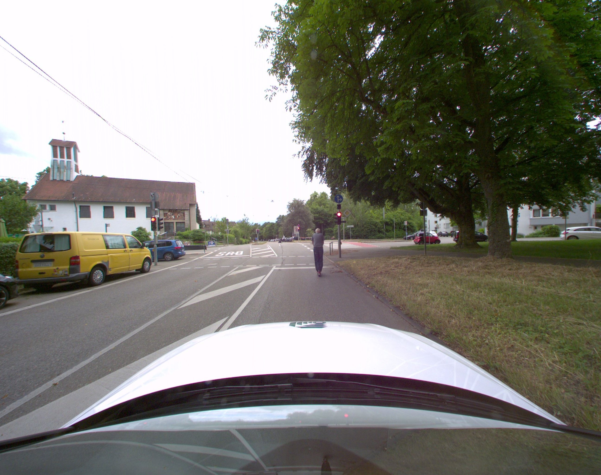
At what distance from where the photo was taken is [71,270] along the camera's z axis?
7.30 meters

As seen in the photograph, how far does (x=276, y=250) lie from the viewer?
78.7ft

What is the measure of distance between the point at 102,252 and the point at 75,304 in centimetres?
340

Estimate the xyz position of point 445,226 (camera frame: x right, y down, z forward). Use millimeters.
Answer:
(44278, -2996, 70430)

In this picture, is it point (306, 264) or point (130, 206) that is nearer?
point (306, 264)

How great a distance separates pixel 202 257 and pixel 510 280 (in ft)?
63.7

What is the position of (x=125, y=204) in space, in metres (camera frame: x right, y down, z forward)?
(-34.36, -6.02, 43.05)

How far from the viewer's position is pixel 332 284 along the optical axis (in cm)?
740

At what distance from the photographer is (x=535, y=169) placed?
13.7m

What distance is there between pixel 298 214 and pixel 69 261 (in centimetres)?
4868

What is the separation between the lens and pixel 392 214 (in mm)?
47105

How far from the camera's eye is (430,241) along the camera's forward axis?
27401 mm

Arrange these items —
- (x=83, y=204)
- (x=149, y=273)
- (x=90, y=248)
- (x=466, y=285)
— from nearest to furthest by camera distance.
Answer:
(x=466, y=285), (x=90, y=248), (x=149, y=273), (x=83, y=204)

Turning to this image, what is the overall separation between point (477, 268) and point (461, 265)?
0.59 metres

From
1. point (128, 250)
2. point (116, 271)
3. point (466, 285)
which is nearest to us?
point (466, 285)

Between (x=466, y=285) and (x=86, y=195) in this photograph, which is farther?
(x=86, y=195)

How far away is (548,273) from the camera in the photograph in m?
5.33

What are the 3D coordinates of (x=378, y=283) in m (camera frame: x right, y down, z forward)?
(2.06, 1.29, 6.27)

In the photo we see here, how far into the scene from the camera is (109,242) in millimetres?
9006

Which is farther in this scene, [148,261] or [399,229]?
[399,229]

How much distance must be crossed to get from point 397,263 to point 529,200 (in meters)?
13.6

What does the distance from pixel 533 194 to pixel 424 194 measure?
5.91 m

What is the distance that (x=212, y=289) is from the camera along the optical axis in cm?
687
